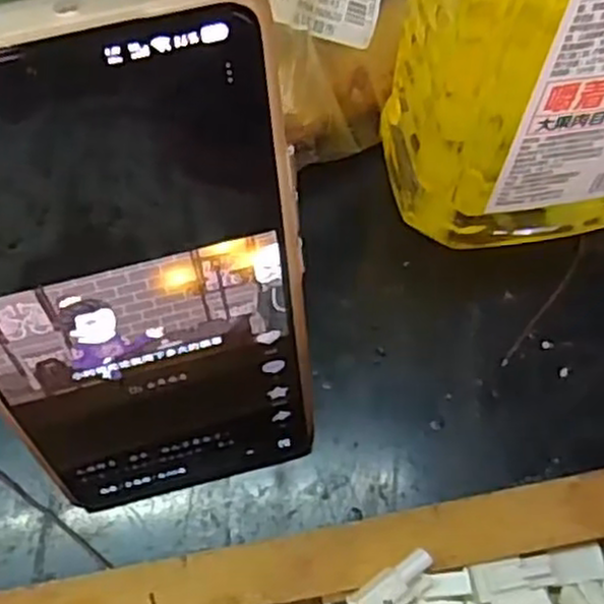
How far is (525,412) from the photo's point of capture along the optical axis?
258 mm

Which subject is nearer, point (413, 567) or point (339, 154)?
point (413, 567)

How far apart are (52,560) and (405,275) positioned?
0.502ft

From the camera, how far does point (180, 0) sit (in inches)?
4.55

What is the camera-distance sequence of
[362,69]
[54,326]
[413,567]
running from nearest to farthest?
1. [54,326]
2. [413,567]
3. [362,69]

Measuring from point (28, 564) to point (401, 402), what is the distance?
131 millimetres

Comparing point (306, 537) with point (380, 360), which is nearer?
point (306, 537)

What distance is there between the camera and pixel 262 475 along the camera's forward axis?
249 millimetres

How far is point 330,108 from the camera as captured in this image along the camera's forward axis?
0.264 metres

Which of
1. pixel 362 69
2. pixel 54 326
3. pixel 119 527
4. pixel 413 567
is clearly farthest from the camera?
pixel 362 69

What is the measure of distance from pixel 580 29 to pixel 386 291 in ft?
0.397

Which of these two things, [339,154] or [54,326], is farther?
[339,154]

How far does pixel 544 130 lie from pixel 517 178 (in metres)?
0.023

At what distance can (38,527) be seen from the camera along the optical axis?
0.794 feet

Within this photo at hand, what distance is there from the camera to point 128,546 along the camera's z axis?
24.1 centimetres

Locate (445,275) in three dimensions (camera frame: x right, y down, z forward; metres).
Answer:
(0.052, -0.010, 0.278)

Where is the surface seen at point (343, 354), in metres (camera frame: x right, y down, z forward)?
(0.014, 0.018, 0.267)

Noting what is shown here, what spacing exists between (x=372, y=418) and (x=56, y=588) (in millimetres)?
111

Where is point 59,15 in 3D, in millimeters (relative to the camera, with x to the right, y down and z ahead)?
(-37, -43, 113)

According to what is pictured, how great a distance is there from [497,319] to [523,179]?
6.0 centimetres

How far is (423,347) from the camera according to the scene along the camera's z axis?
26.8 cm

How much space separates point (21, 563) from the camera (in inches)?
9.38

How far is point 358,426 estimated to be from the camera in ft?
0.841
